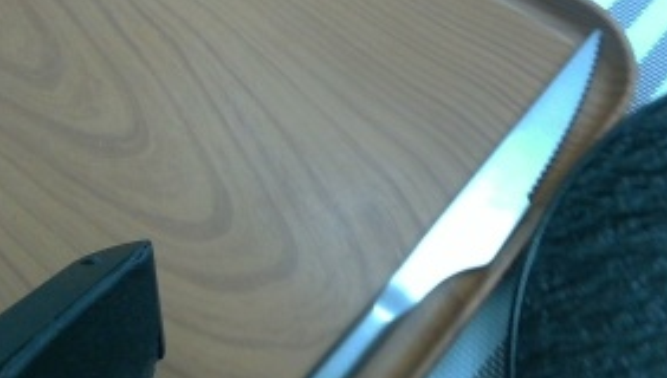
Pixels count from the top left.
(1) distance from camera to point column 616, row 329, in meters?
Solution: 0.137
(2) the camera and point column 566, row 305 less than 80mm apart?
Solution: No.
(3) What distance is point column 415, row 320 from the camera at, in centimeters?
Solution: 15.7
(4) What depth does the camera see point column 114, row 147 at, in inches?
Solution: 7.5
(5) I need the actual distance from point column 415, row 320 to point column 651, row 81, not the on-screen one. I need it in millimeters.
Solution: 126
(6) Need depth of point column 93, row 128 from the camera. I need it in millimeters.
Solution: 195
